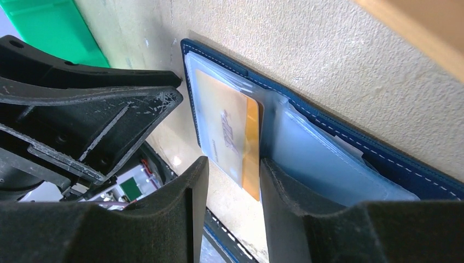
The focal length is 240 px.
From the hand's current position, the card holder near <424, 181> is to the right.
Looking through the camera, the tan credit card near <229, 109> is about 0.139 m away.
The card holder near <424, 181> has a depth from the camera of 0.081 m.
